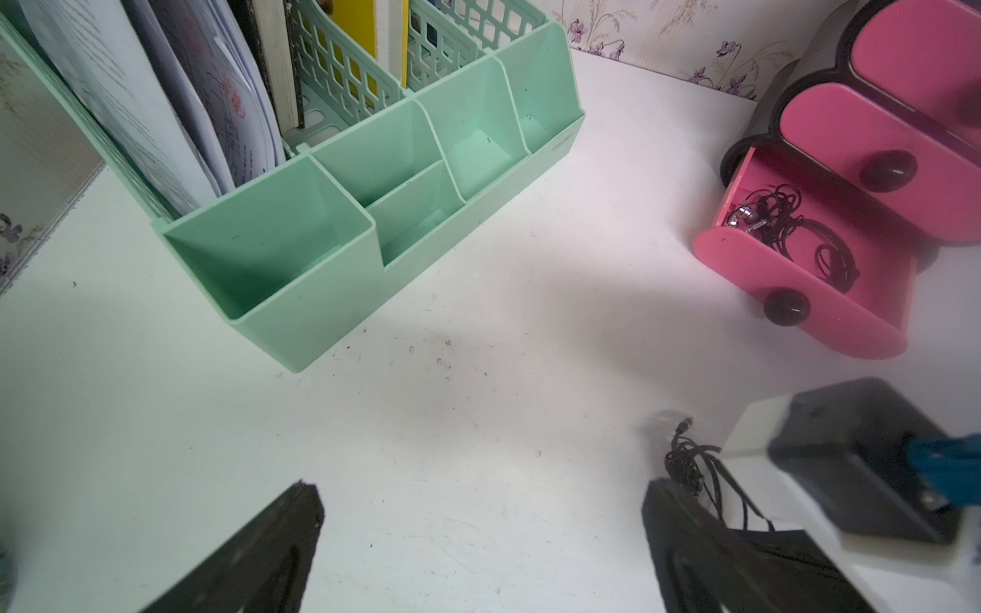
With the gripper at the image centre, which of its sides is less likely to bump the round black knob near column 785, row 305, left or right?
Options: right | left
left
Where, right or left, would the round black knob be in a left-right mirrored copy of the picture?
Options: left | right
left
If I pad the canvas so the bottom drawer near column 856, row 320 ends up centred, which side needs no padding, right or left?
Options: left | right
left
